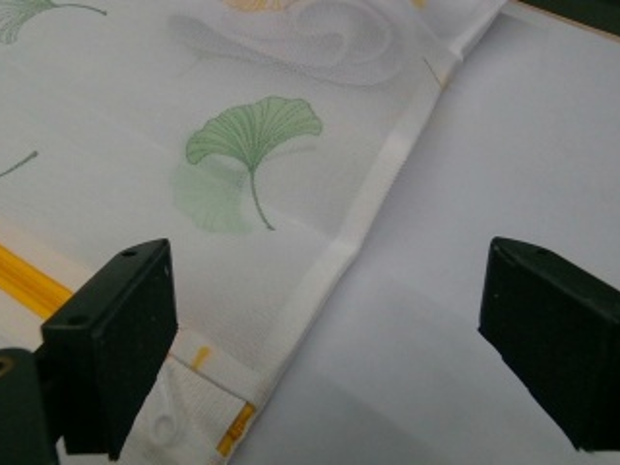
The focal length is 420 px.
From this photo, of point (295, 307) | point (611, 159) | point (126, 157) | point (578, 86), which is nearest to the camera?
point (295, 307)

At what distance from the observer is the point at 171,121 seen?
7.81 inches

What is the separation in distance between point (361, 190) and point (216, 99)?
89mm

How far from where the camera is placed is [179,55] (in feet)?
0.759

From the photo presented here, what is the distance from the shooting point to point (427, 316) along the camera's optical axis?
16.2 cm

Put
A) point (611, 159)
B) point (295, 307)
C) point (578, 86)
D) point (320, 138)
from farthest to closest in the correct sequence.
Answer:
point (578, 86) > point (611, 159) > point (320, 138) > point (295, 307)

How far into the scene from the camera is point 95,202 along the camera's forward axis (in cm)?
16.2

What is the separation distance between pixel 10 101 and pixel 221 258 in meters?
0.129

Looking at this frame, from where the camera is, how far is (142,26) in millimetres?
242

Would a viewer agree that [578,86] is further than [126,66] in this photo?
Yes

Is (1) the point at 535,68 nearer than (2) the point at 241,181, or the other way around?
(2) the point at 241,181

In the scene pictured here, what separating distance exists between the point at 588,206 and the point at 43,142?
26.2 cm

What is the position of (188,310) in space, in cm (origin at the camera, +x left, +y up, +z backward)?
(4.1, -2.7, -14.2)

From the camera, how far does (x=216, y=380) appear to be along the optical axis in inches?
5.12

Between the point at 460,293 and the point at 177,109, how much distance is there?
0.155m

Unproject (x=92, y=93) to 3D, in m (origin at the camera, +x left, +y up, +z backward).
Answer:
(0.106, 0.068, -0.200)

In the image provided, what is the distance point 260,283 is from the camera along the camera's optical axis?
15.4 centimetres

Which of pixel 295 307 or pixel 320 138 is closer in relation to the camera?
pixel 295 307

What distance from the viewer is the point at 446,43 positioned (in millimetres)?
258

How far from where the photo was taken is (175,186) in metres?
0.174

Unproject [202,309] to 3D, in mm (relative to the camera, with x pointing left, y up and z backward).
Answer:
(37, -26, -143)

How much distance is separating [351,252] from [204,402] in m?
0.079

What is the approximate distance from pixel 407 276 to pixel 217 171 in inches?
3.63
